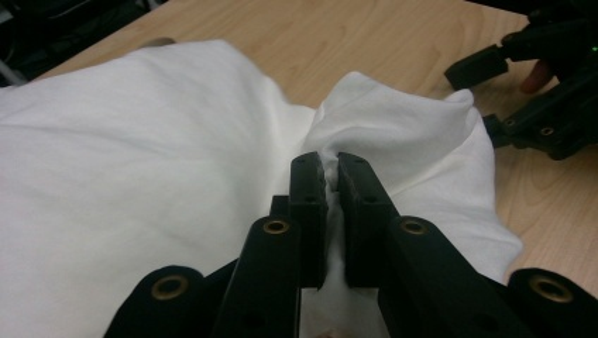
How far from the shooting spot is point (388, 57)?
0.975 ft

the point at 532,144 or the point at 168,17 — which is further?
the point at 168,17

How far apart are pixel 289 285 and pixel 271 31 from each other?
342 millimetres

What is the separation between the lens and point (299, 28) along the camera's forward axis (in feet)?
1.123

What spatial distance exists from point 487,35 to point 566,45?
12.1 centimetres

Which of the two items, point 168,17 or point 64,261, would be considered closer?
point 64,261

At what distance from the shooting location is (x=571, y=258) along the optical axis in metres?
0.175

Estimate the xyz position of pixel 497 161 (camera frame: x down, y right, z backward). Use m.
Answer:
(-0.006, 0.141, -0.217)

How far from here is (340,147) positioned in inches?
5.19

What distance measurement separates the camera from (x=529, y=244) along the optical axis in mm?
182

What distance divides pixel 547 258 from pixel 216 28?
0.380 m

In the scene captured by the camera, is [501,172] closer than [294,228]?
No

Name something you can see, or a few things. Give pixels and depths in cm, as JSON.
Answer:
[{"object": "crumpled white cloth", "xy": [140, 175], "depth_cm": 22.4}]

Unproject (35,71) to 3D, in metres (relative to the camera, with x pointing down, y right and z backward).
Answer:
(-0.493, -1.318, -1.521)

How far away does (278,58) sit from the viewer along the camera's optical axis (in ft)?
1.038

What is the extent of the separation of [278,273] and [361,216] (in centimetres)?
2.9

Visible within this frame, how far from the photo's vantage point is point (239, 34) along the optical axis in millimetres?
353

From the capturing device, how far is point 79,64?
14.45 inches
